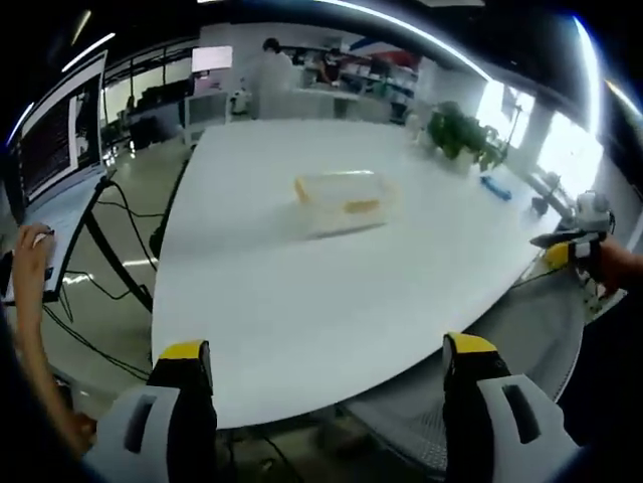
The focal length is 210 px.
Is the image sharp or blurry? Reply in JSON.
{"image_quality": "blurry"}
Is the point at x=299, y=341 in excess of 15 cm from the lens?
Yes
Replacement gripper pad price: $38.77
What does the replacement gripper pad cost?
$38.77
Need to know the nearer one: the white tabletop at x=301, y=322 or the point at x=275, y=130.
The white tabletop at x=301, y=322
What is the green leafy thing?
It is a potted plant.
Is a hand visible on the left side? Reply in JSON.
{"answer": "yes"}
